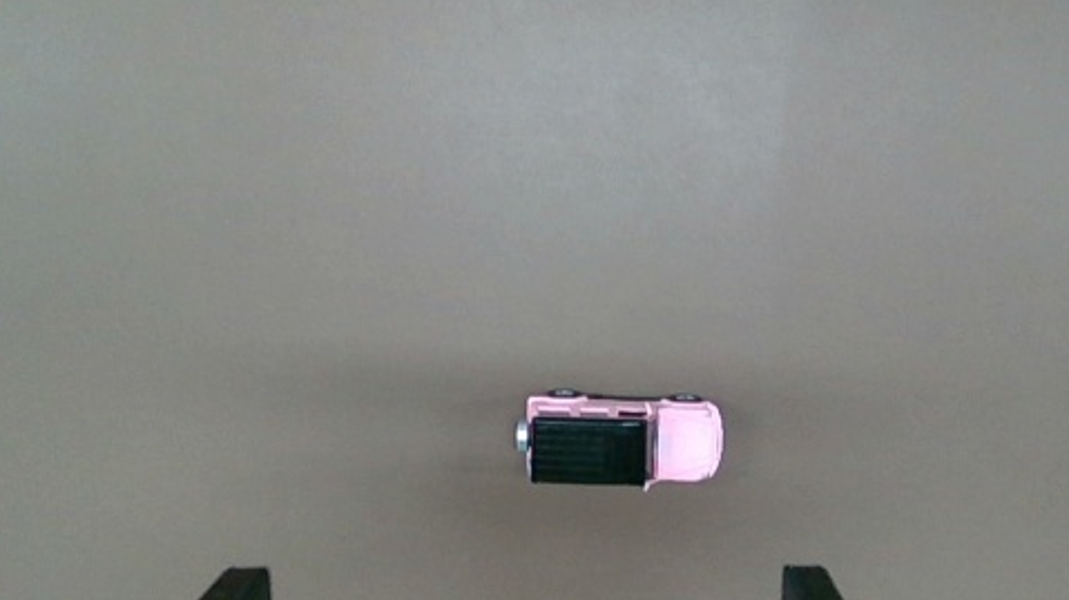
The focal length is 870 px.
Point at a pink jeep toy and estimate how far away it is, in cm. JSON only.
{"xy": [579, 438], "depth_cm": 52.6}
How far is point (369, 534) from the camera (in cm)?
58.5
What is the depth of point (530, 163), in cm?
56.7
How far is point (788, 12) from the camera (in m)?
0.555
